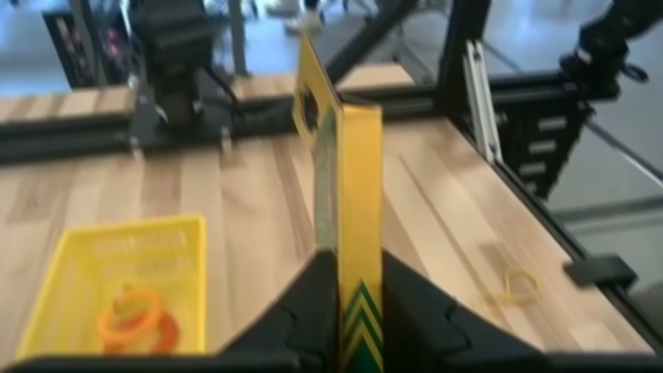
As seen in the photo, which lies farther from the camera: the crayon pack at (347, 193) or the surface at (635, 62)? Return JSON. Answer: {"result": "surface at (635, 62)"}
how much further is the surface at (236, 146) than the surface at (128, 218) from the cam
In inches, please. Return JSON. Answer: {"result_in": 4.2}
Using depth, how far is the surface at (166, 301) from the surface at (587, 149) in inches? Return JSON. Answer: {"result_in": 87.3}
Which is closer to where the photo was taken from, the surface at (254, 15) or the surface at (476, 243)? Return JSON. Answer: {"result": "surface at (476, 243)"}
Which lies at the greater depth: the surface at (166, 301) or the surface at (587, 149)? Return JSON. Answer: {"result": "surface at (587, 149)"}
